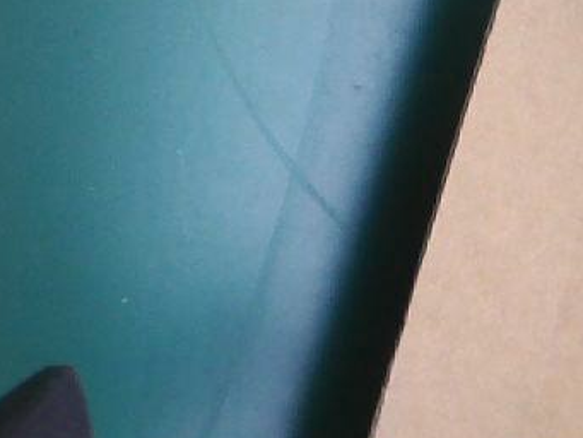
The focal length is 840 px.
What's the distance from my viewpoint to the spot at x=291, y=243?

That's 260 millimeters.

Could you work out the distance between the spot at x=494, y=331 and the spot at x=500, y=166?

About 50 millimeters, straight-line.

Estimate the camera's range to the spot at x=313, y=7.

Close to 265 millimeters.

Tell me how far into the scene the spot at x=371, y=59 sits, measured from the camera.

Roughly 268 millimeters from the viewpoint.

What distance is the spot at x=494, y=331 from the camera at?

It's roughly 251 millimeters from the lens.

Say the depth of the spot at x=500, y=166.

I'd say 249 millimeters.

